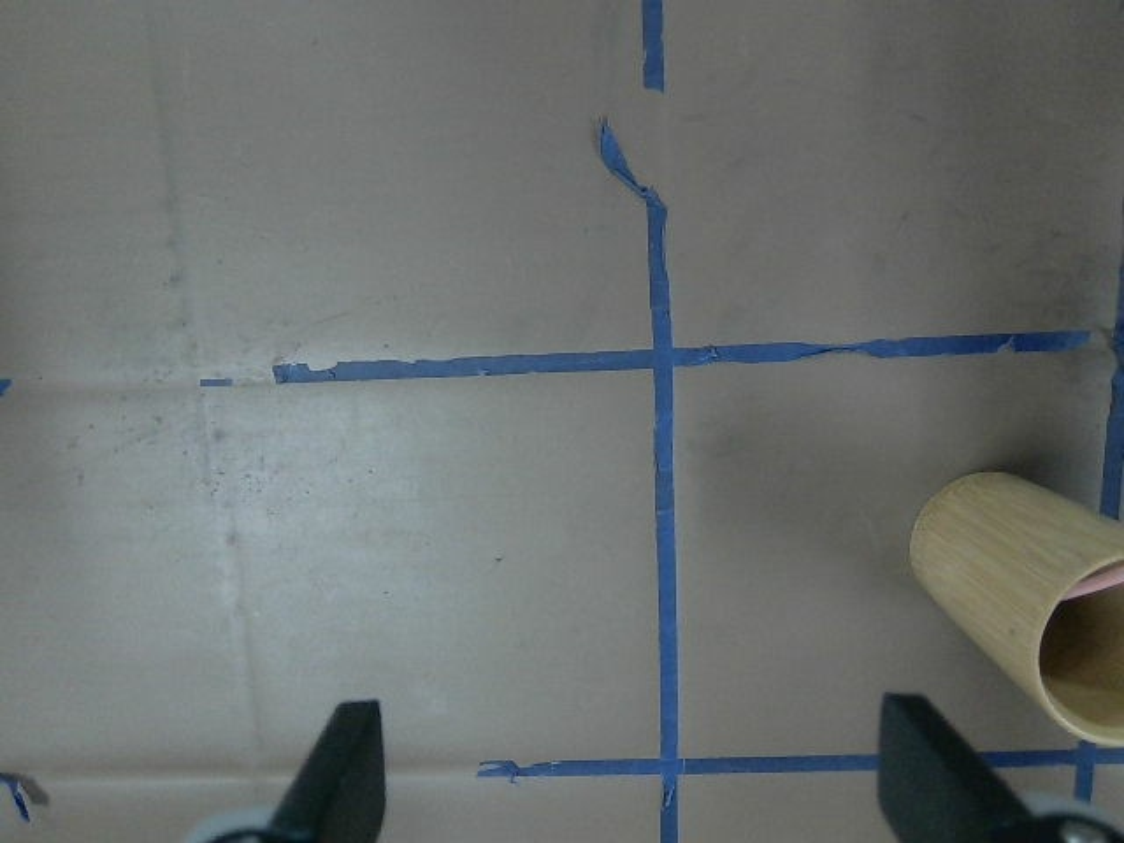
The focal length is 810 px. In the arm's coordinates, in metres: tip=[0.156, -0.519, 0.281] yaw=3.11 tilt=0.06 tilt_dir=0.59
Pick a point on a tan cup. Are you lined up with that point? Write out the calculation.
Tan cup: at (1001, 548)
Where the gripper would land: (615, 462)
Error right in the image ≈ 0.169 m
Error up in the image ≈ -0.026 m
Image right, in the arm's axes = (cos(yaw), sin(yaw)) = (cos(3.11), sin(3.11)) = (-1.000, 0.032)
Image up, in the arm's axes = (-sin(yaw), cos(yaw)) = (-0.032, -1.000)
Move = error right × image right + error up × image up = 0.169 × (-1.000, 0.032) + (-0.026) × (-0.032, -1.000) = (-0.168, 0.031) m
New position = tip + move = (0.156, -0.519) + (-0.168, 0.031) = (-0.012, -0.488) m
Length of the move = √((-0.168)² + 0.031²) = 0.171 m
Lined up (within 0.02 m)? 0.171 ≥ 0.02, so no
